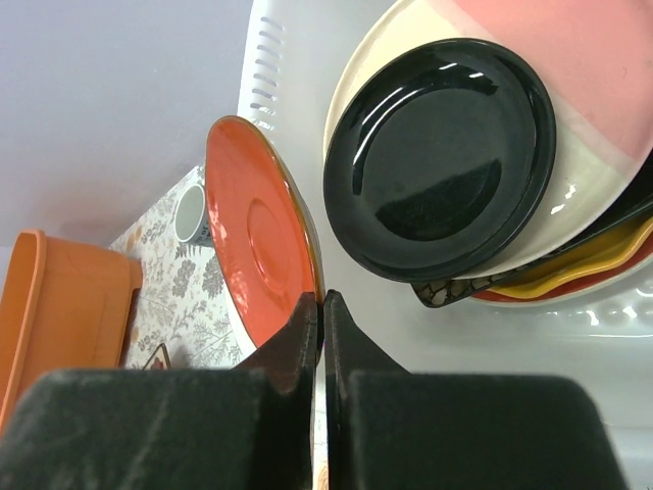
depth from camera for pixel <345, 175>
About 28.5 cm.
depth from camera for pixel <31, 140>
About 55.5 cm.
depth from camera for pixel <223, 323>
About 52.0 cm.
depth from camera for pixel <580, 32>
About 20.8 cm.
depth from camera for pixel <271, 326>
About 19.3 cm.
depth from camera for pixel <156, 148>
About 61.5 cm.
